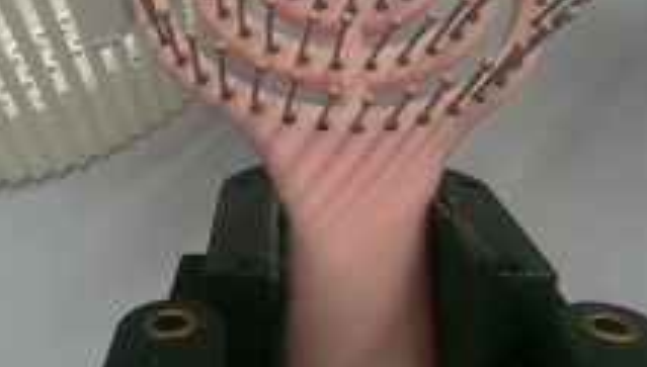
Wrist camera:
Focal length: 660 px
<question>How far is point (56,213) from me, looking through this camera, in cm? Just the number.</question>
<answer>21.0</answer>
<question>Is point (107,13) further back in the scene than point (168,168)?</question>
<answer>No</answer>
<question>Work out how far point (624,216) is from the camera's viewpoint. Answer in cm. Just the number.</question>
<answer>20.0</answer>
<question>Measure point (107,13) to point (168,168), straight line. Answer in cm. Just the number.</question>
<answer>5.8</answer>
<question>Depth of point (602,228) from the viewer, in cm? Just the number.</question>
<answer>19.7</answer>
